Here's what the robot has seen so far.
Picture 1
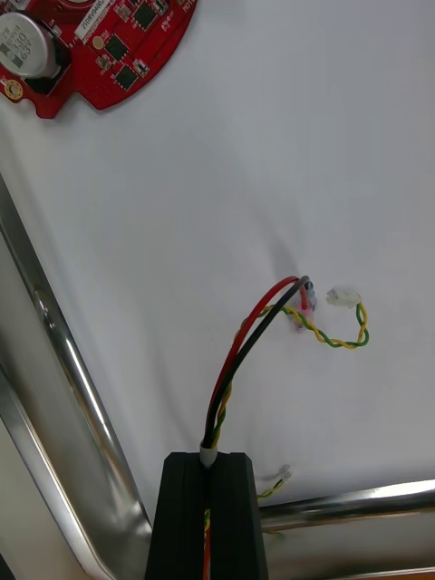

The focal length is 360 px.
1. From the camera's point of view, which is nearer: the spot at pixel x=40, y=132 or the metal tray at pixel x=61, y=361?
The spot at pixel x=40, y=132 is the nearer one.
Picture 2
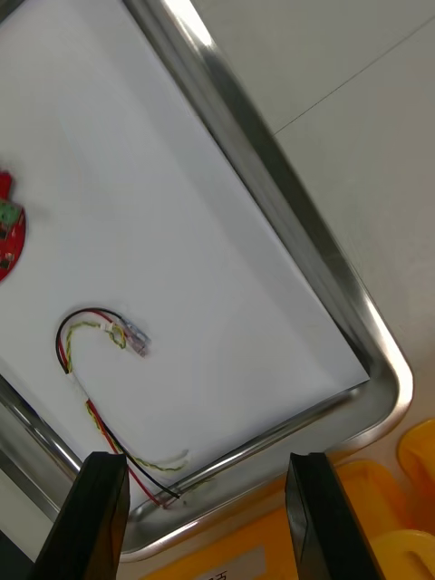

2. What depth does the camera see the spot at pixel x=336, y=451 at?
Approximately 22.6 cm.
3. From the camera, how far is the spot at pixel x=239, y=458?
25.6 cm or so.
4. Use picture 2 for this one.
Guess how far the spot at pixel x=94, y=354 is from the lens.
About 24.4 cm.
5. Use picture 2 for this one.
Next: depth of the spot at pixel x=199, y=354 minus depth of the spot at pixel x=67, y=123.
Roughly 3.4 cm farther from the camera.
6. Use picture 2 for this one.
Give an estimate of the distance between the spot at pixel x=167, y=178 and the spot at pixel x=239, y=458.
About 19.7 cm.
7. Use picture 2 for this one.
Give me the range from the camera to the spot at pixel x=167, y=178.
Maybe 21.3 cm.
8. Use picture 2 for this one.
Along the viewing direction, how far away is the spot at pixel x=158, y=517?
26.1 cm from the camera.
